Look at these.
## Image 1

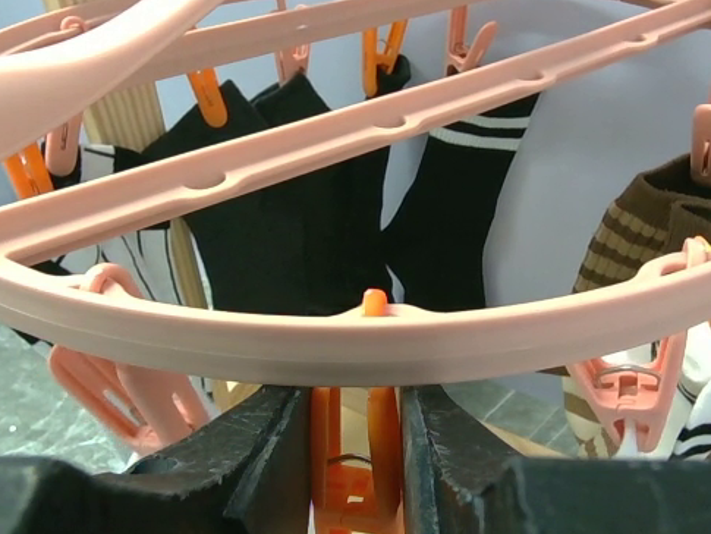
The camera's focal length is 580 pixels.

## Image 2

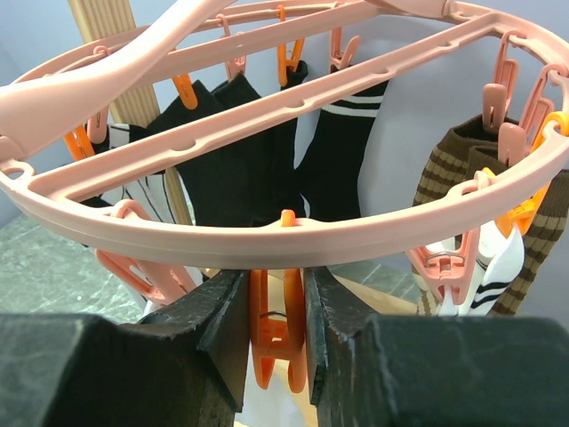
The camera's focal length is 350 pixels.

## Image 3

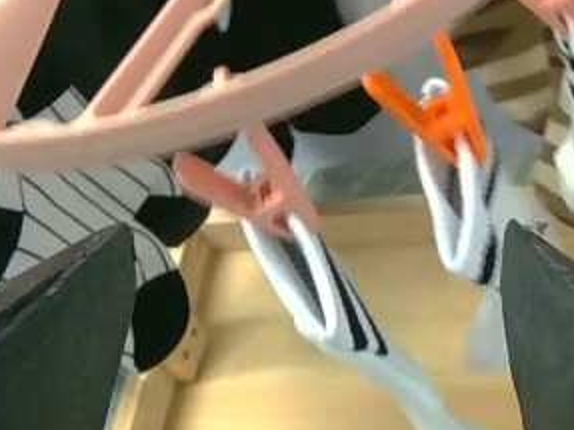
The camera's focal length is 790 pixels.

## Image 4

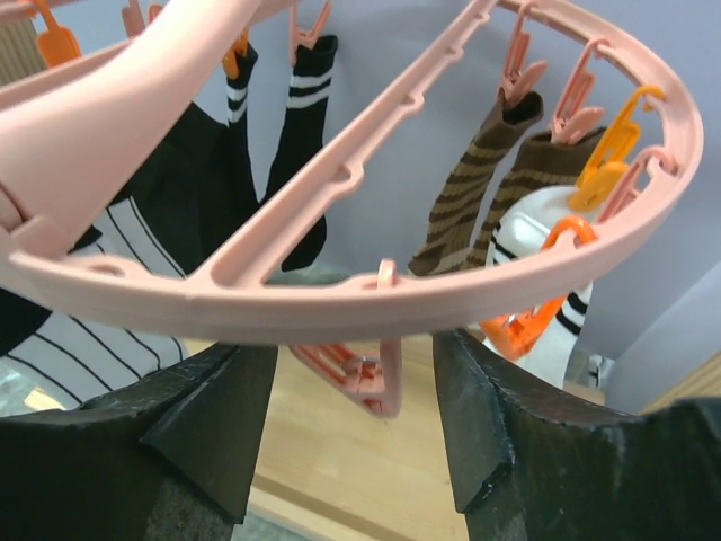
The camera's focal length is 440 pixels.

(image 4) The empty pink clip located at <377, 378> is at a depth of 14.3 cm.
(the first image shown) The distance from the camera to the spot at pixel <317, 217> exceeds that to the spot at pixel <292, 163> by 24.3 cm.
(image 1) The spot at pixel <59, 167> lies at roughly 28.4 cm from the camera.
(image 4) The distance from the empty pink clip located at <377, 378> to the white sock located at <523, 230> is 15.3 cm.
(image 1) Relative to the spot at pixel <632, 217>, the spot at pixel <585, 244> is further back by 16.0 cm.
